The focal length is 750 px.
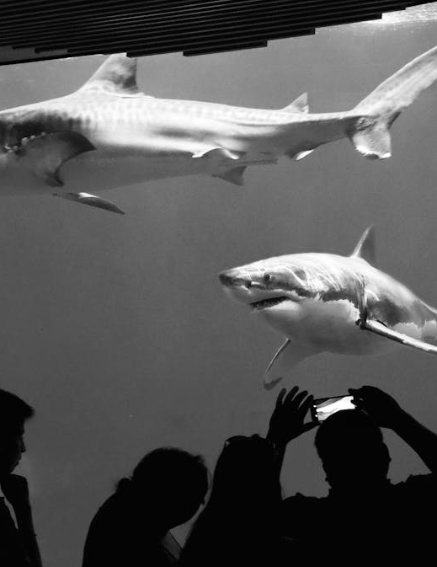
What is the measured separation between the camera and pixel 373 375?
2817cm

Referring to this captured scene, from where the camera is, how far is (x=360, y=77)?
23.1 metres

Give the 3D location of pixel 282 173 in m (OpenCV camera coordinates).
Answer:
(2.58, -4.43, 30.46)

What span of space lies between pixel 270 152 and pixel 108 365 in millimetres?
21596

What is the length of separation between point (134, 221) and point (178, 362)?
587cm

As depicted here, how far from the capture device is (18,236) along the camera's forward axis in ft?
82.9

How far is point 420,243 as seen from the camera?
31083 millimetres

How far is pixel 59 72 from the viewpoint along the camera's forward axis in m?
21.8

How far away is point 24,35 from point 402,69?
2.12m

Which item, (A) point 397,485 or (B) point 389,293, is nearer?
(A) point 397,485

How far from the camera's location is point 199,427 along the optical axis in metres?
28.0

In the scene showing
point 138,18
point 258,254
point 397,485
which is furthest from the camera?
point 258,254

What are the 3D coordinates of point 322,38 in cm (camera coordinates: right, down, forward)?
(293, -694, 2140)

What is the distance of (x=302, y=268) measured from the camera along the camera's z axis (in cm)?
456

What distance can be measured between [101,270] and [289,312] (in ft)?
73.7

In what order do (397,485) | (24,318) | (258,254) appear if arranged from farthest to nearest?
(258,254) → (24,318) → (397,485)

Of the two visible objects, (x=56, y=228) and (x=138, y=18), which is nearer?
(x=138, y=18)

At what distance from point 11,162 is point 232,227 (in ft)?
81.1

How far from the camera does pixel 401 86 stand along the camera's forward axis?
406 cm

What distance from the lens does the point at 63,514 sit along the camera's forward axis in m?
19.7

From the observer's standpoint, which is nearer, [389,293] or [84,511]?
[389,293]

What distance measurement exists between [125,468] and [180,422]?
5335mm

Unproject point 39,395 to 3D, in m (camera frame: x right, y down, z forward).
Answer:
(-5.61, 3.52, 23.34)
